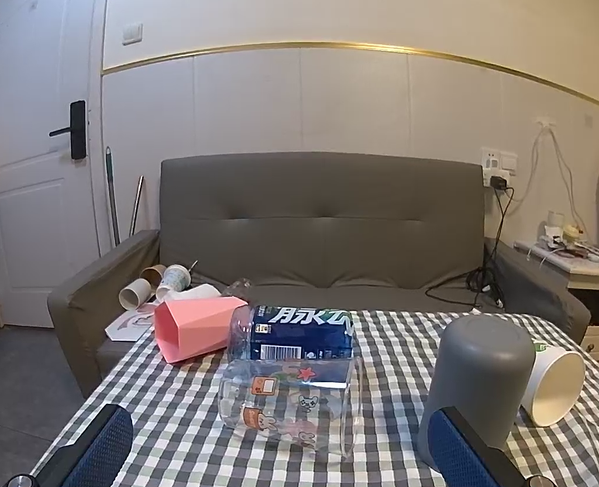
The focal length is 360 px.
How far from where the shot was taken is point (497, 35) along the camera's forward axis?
116.5 cm

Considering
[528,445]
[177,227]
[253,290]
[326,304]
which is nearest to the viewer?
[528,445]

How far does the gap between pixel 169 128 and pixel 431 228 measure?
103.2 cm

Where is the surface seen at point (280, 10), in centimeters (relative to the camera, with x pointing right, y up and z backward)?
(-5.8, 91.2, -118.6)

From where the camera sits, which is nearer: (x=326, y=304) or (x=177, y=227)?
(x=326, y=304)

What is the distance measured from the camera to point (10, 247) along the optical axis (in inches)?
54.88

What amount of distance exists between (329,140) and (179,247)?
26.01 inches

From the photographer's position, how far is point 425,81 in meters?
1.23

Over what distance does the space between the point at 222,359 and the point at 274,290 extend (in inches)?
31.15

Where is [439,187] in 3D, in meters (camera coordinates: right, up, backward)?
(0.489, 0.210, -1.200)

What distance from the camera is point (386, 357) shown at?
1.206ft

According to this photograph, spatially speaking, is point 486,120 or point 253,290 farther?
point 486,120

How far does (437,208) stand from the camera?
1.20 m

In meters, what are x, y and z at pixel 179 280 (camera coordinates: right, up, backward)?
(-0.375, -0.109, -1.078)

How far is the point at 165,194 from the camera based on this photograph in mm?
1238

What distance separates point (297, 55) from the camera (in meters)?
1.23

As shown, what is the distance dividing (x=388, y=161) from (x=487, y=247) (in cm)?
47.2

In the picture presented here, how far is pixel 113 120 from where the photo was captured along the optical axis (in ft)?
4.19

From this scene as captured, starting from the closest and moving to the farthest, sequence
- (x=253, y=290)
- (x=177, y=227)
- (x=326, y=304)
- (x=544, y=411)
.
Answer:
1. (x=544, y=411)
2. (x=326, y=304)
3. (x=253, y=290)
4. (x=177, y=227)

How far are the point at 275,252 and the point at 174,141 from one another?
590 mm

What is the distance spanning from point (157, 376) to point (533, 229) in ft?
5.03

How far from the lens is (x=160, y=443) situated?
0.23 meters

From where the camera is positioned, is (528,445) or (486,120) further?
(486,120)
